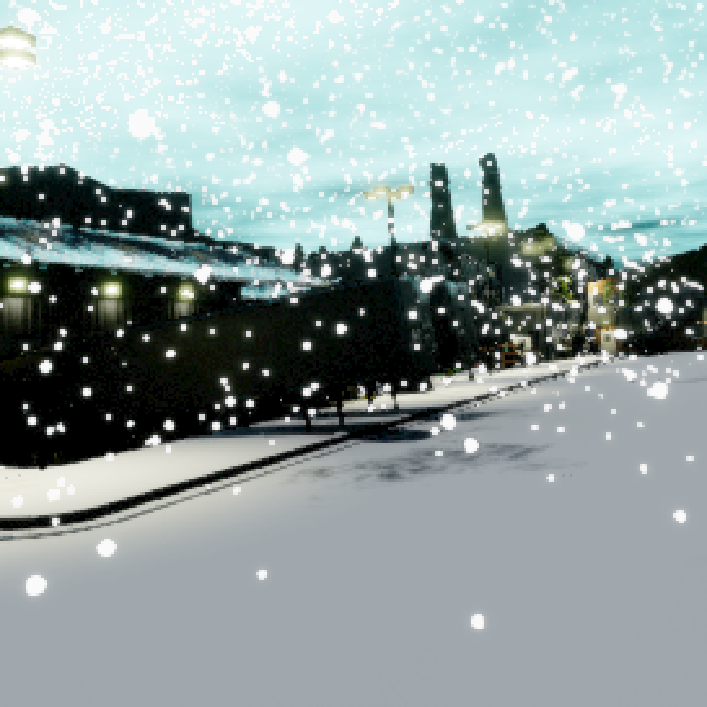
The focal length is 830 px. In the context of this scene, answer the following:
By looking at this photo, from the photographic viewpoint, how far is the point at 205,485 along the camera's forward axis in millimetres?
17730

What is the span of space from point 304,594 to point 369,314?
14.4 meters

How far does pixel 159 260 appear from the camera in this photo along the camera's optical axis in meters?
31.5

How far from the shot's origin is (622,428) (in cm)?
2242

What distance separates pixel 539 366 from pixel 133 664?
184 feet

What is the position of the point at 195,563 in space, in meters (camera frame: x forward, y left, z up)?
(11.56, 2.03, -2.62)

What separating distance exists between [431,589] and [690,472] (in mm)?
7725

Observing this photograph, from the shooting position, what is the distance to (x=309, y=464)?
66.3ft

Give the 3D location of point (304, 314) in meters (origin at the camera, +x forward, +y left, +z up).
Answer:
(24.47, 1.40, 1.28)

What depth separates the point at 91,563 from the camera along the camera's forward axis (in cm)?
1206

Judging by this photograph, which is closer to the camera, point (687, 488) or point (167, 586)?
point (167, 586)

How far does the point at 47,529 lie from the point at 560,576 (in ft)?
28.5

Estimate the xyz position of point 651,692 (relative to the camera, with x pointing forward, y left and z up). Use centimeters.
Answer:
(645, -218, -240)

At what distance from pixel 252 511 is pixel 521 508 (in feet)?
15.2

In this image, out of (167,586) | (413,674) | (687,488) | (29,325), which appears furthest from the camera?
(29,325)

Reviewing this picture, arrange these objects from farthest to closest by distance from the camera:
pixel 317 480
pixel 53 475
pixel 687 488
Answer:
pixel 53 475 > pixel 317 480 > pixel 687 488

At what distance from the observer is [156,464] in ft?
66.5

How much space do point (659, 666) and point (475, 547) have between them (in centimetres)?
430

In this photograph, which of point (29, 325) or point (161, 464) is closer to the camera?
point (161, 464)

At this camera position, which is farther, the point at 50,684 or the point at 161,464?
the point at 161,464

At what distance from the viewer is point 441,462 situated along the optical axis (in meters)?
18.9

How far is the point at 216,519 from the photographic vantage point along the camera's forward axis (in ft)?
47.4

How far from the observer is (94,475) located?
63.3 feet
